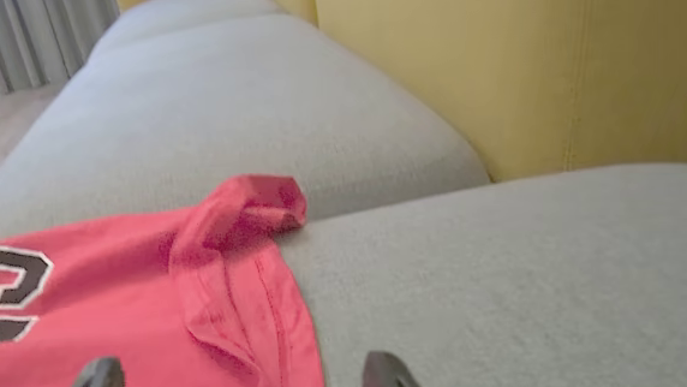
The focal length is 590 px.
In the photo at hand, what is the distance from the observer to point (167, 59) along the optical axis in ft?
3.54

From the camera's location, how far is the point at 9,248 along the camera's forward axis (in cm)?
33.2

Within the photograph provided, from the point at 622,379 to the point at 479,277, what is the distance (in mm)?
86

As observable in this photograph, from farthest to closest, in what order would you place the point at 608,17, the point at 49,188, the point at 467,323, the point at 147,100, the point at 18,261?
1. the point at 147,100
2. the point at 49,188
3. the point at 608,17
4. the point at 18,261
5. the point at 467,323

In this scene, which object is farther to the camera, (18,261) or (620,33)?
(620,33)

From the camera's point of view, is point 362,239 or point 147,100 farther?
point 147,100

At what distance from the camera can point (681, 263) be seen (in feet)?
0.98

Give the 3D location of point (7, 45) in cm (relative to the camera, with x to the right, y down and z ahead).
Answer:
(-183.3, -83.2, 322.4)

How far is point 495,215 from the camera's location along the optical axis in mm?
375

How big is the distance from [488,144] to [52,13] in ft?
10.65

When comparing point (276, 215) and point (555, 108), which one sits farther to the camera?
point (555, 108)

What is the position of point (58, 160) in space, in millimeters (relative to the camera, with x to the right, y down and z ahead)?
(-316, -41, 642)

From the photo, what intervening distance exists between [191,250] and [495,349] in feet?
0.58

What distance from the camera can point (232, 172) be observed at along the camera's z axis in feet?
1.86

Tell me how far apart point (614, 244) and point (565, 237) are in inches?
0.90

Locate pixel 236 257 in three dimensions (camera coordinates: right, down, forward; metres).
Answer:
(-0.062, 0.036, 0.341)

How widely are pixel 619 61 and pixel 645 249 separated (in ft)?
0.82

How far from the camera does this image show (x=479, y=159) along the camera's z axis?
2.016 feet

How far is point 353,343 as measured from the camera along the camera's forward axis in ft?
0.83

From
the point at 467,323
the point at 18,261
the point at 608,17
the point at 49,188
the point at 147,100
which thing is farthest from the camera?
the point at 147,100

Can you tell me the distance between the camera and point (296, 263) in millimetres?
336

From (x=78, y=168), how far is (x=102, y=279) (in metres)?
0.32

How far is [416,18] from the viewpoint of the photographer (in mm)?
805
